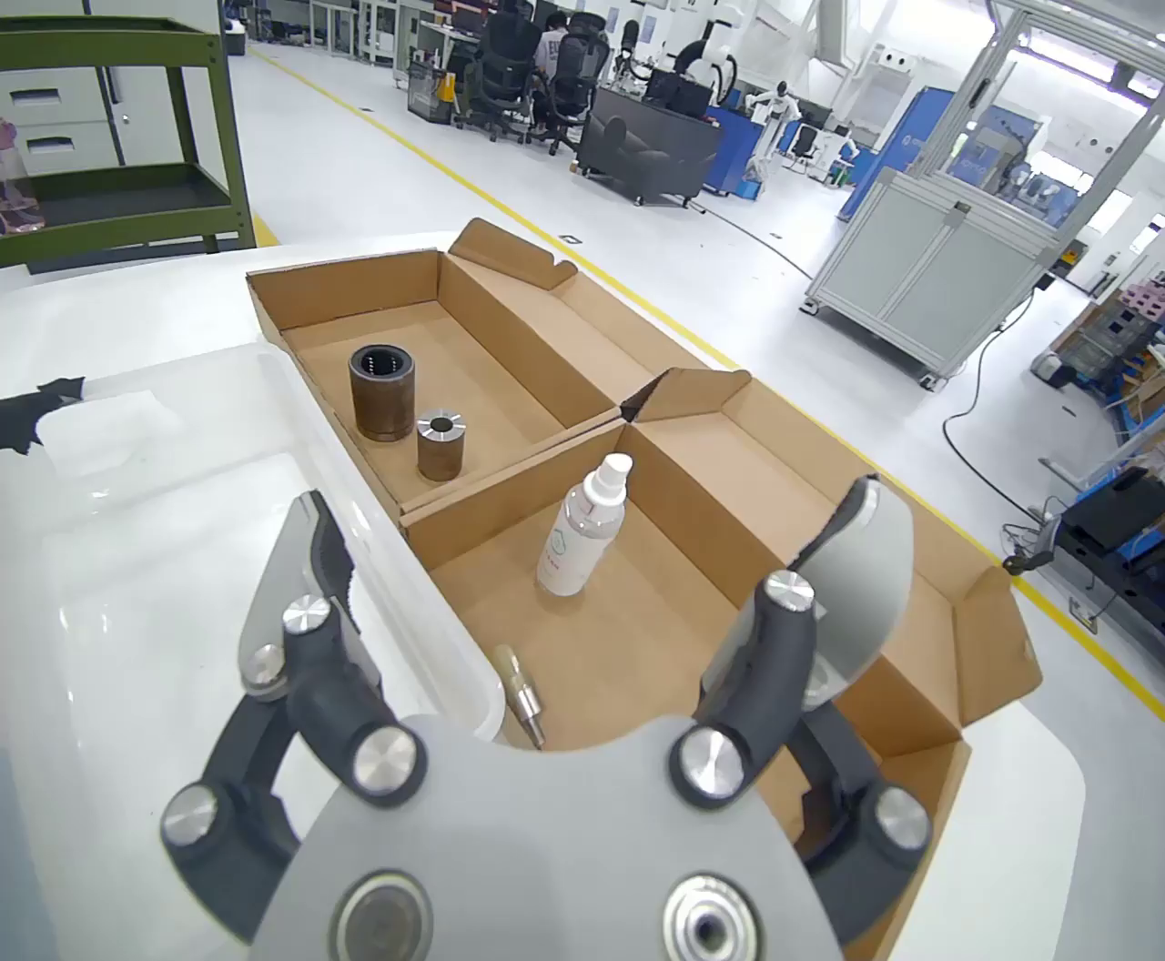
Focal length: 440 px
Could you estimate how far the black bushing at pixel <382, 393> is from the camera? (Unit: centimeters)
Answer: Approximately 35.2 cm.
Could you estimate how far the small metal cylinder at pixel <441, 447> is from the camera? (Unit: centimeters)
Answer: Approximately 34.7 cm.
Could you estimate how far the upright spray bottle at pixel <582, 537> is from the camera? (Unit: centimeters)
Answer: Approximately 27.3 cm.
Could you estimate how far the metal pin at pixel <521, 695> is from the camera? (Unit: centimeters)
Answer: Approximately 26.9 cm.
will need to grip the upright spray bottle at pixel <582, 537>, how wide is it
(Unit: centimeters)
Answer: Maybe 3.9 cm.
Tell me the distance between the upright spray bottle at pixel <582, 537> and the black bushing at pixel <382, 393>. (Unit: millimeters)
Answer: Straight line: 205 mm.
